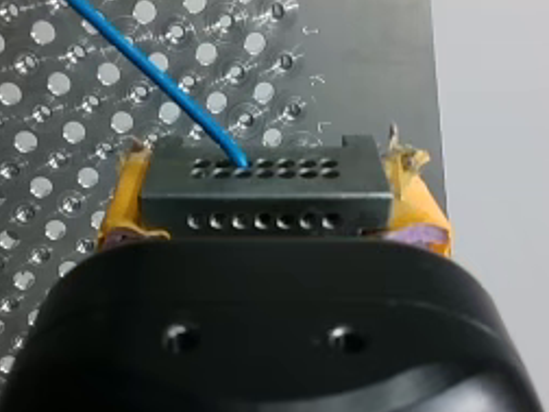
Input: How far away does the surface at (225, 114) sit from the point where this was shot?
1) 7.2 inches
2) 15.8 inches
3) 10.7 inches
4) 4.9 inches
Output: 3
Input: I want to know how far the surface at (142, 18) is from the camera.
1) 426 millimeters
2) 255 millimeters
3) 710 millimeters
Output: 2
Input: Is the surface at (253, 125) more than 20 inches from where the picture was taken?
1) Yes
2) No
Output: 2
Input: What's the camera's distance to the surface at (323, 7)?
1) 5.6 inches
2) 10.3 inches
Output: 2
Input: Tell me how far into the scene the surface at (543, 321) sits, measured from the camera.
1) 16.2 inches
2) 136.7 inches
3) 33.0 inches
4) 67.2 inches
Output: 1
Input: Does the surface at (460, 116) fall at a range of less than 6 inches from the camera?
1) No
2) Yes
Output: 1
